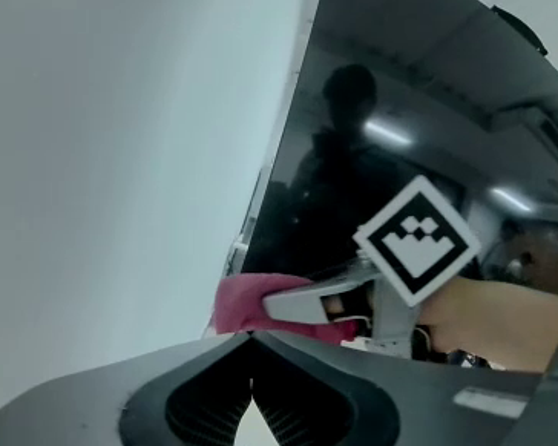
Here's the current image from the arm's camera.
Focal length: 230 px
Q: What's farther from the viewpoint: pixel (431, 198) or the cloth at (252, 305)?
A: The cloth at (252, 305).
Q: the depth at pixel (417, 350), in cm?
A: 17.7 centimeters.
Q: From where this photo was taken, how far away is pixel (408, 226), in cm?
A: 15.6 centimeters.
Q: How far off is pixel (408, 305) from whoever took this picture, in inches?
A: 6.3 inches.
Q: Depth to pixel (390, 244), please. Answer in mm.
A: 160 millimeters.
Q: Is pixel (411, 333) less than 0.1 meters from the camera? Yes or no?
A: No.
